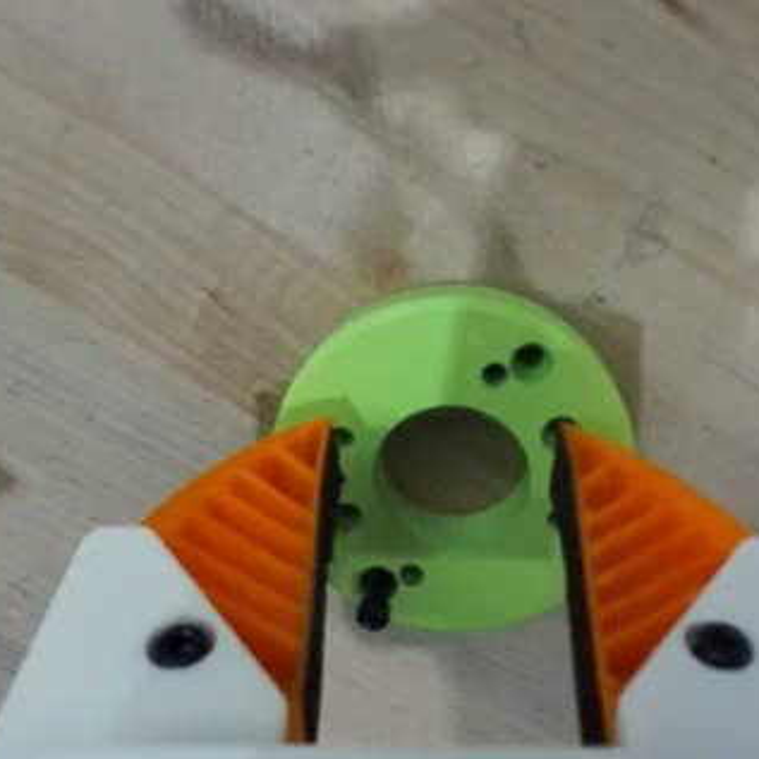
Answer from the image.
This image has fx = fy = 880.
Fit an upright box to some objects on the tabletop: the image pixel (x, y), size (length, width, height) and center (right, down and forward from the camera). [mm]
1. green plastic disc: [508, 357]; [86, 77, 20]; [22, 18, 216] mm

